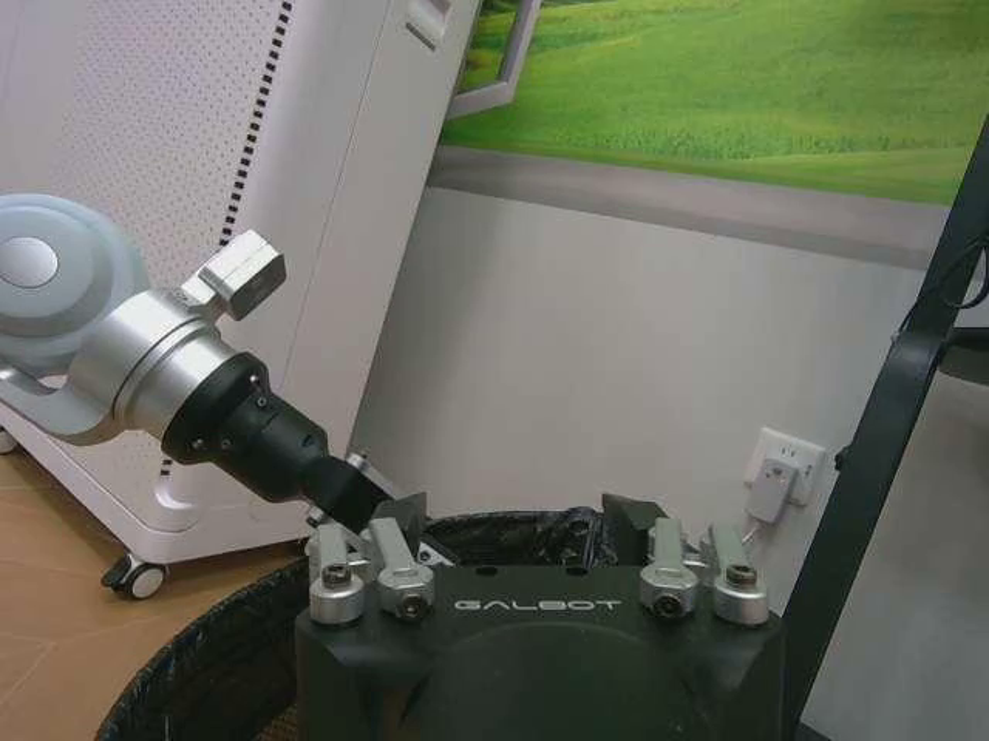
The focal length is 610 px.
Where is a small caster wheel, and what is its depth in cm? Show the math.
Pixel: (135, 579)
Endpoints: (110, 569), (159, 587)
Apparent size = √((159 − 110)² + (587 − 569)²) = 52 px
True size ≈ 6.3 cm
Distance from the camera = focal length × true size ÷ apparent size = 610 × 6.3 ÷ 52 = 73.9 cm
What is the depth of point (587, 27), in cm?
108.1
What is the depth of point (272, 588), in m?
0.29
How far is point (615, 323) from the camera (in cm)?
100.9
